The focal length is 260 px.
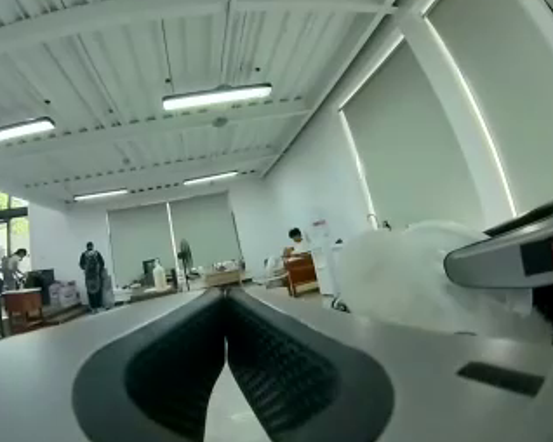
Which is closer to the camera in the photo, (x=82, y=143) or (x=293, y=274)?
(x=82, y=143)

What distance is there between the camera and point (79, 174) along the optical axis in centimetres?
389.5

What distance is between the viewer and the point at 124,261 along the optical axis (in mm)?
4624

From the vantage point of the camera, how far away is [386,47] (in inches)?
92.26

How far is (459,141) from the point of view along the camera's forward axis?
197.4 cm

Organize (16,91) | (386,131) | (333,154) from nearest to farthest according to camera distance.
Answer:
(16,91) → (386,131) → (333,154)

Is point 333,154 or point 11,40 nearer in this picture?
point 11,40

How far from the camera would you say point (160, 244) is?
4.860 metres

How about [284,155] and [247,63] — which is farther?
[284,155]

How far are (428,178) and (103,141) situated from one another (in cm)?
389.2

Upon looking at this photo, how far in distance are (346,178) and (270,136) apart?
63.90 inches

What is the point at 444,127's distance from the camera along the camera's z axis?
220.6 cm

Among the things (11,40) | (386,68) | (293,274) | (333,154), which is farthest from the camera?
(293,274)

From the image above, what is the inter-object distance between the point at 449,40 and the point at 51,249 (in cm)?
689.2

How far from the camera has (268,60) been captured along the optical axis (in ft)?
8.312

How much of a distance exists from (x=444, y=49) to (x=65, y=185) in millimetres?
5774

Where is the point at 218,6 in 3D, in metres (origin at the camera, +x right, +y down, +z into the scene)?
(-0.362, -1.531, 1.432)

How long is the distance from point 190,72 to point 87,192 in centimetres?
325.1

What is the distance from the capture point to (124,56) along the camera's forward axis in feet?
5.877

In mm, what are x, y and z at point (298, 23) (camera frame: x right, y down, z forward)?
(292, -1857, 2073)

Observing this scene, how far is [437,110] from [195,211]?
4.269 m

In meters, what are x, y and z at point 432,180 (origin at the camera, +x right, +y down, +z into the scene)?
(1.564, -0.343, 2.510)

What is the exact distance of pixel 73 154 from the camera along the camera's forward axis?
10.266 ft
